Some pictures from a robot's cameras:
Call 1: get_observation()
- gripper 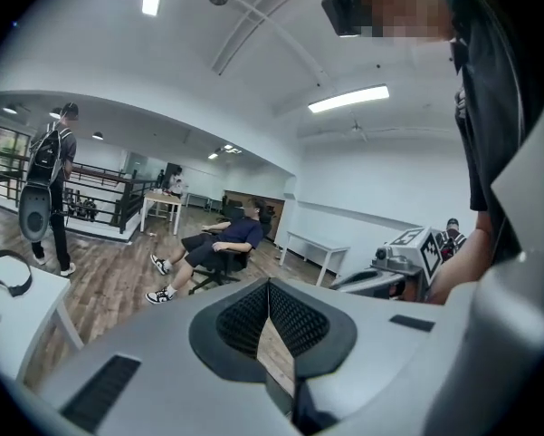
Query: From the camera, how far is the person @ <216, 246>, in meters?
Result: 1.17m.
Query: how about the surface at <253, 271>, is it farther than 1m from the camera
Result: Yes.
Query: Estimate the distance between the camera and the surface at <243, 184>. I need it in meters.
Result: 5.81m.
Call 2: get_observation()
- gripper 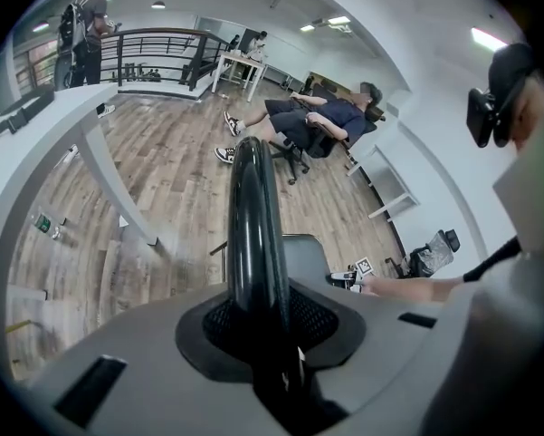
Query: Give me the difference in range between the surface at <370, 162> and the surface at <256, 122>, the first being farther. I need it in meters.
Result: 1.46m.
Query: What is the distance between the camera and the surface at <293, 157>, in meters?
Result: 1.41m.
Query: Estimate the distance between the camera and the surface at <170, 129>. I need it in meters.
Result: 1.02m.
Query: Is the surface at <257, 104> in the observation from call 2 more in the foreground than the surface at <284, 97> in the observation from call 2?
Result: Yes.
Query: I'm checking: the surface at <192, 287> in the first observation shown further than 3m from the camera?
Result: No.
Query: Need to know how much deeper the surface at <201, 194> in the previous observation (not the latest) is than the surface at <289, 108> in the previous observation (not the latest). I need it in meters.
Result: 3.15m.
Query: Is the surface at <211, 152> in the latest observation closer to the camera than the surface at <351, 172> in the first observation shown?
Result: Yes.
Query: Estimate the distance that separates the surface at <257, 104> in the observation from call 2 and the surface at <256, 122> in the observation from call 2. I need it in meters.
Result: 1.60m.
